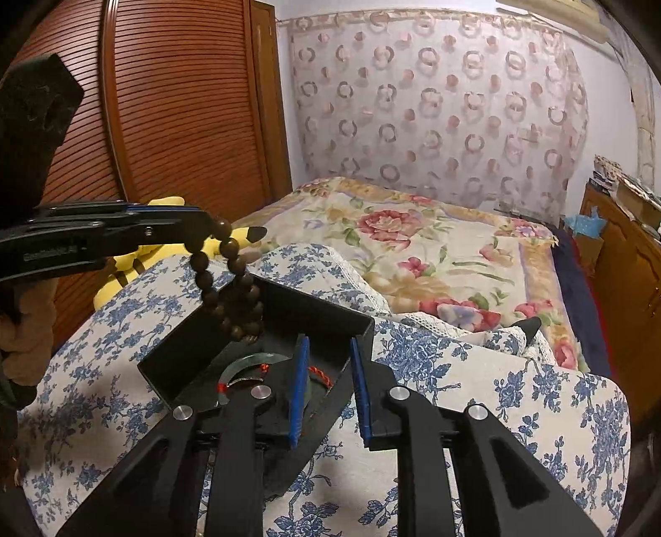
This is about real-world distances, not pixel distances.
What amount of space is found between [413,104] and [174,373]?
77.60 inches

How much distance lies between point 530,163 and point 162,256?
209.6 cm

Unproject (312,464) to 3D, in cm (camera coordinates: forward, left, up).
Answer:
(13.5, 1.2, -13.0)

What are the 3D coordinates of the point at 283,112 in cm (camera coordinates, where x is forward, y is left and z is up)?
(185.9, 38.9, 131.4)

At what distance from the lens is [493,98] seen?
1.20m

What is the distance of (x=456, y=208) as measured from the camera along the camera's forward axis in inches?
43.80

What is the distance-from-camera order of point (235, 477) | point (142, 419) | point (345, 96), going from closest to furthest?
point (235, 477) < point (142, 419) < point (345, 96)

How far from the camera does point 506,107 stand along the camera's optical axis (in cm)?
118.1

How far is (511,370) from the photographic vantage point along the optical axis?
0.553 ft

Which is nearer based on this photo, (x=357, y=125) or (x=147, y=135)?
(x=147, y=135)

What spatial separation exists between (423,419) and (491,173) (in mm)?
1973

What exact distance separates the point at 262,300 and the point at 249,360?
0.177ft

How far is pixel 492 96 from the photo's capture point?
3.913ft

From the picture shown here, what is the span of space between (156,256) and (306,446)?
2.067 ft

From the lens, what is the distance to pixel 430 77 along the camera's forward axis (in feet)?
4.36

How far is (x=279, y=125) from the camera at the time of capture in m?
1.83

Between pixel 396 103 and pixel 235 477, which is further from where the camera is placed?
pixel 396 103

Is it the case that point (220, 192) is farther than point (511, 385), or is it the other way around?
point (220, 192)

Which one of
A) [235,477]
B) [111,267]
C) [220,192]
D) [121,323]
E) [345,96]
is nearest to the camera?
[235,477]

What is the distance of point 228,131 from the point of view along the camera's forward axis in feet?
3.13

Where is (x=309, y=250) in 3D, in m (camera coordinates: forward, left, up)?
(0.736, 0.060, 0.050)

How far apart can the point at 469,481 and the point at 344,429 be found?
0.427 feet

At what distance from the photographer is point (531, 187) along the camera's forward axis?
53.88 inches
